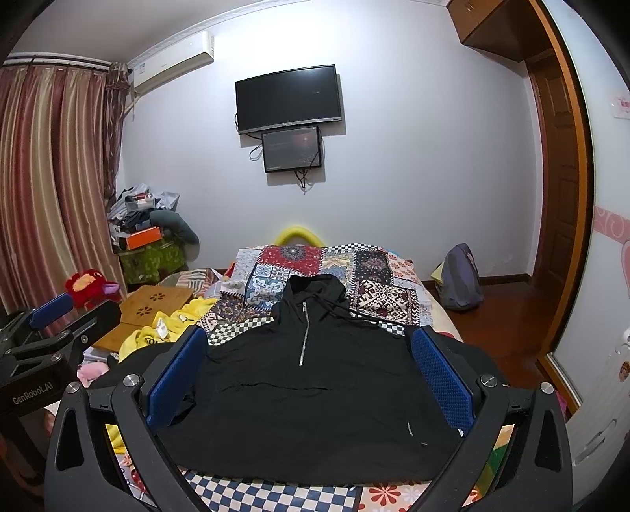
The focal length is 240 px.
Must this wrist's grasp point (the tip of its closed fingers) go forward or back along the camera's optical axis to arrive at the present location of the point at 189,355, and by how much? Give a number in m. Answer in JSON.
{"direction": "back", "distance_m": 0.038}

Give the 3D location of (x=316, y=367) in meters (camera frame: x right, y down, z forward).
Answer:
(0.018, 0.218, 0.469)

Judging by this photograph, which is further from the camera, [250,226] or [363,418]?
[250,226]

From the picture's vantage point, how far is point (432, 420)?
0.305 m

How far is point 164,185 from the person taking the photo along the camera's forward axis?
173.0cm

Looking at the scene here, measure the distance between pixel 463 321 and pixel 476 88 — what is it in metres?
1.709

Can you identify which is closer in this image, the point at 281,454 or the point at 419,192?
the point at 281,454

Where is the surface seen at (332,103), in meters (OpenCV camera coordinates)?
(0.164, -1.015, 1.322)

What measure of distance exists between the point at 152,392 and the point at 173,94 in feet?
7.388

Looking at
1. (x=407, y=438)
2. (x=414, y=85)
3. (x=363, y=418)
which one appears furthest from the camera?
(x=414, y=85)

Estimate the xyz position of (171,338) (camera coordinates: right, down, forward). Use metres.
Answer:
(-0.392, 0.222, 0.598)

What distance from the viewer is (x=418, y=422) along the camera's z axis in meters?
0.305

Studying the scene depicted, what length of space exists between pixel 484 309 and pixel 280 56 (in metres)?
2.321

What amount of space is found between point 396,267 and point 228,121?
1.514 metres

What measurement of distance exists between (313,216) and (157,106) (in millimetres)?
1695

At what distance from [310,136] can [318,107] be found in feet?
0.693

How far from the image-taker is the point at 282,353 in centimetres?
51.4

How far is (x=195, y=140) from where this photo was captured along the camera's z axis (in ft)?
5.171

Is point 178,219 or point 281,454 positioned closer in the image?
point 281,454

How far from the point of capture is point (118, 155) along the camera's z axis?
1.576m

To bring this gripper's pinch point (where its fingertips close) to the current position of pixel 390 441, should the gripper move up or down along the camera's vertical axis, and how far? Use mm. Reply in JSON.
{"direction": "down", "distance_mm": 236}

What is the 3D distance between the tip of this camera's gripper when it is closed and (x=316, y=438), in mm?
296

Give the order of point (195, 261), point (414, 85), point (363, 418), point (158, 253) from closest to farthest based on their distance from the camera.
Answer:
point (363, 418), point (414, 85), point (158, 253), point (195, 261)

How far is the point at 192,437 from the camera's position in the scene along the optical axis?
30.8 cm

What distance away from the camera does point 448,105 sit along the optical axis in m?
1.235

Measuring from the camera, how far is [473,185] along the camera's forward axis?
4.628 feet

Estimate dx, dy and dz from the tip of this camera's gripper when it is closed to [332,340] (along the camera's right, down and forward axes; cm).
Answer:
(5.6, 14.8, 41.2)
